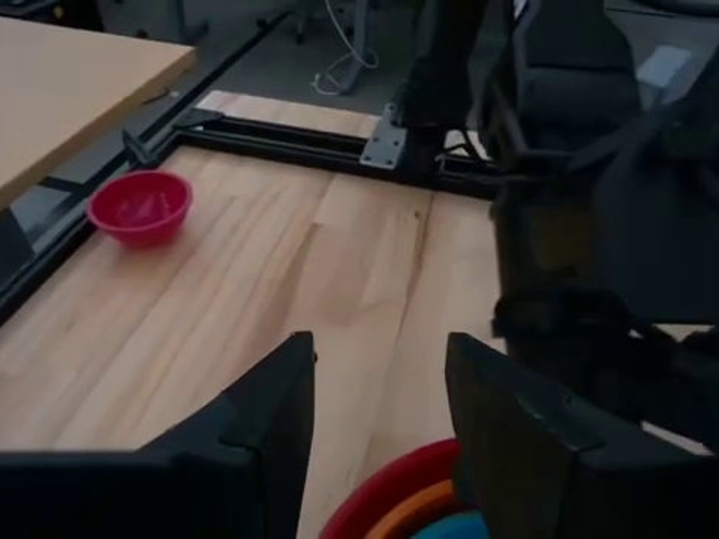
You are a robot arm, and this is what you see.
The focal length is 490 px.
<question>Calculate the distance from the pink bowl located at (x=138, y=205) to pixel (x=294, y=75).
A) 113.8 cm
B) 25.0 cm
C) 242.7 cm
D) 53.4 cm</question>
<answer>C</answer>
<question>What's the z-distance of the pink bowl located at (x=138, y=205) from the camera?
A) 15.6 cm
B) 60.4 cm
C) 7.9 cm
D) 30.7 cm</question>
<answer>B</answer>
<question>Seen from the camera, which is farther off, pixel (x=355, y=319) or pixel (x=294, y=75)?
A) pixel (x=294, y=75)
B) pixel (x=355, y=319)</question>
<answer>A</answer>
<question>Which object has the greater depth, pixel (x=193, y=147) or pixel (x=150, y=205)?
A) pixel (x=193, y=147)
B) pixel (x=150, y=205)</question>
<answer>A</answer>
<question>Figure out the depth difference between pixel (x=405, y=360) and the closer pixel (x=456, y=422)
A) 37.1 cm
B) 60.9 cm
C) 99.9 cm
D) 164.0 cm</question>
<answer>A</answer>
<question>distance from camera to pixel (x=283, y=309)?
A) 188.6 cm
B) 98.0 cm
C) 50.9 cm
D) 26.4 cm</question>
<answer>C</answer>
